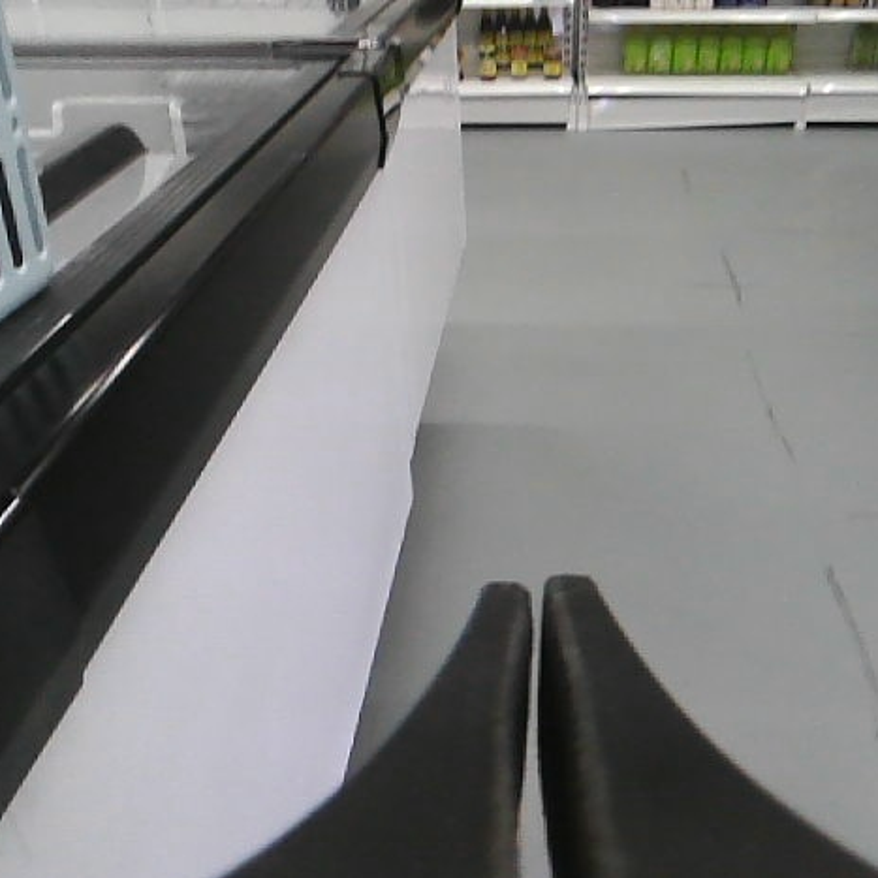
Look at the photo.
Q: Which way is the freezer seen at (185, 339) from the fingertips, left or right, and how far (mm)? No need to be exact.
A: left 149 millimeters
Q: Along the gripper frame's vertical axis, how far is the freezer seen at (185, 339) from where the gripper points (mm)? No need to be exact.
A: down 49 millimeters
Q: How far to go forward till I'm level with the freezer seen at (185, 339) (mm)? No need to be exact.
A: 293 millimeters
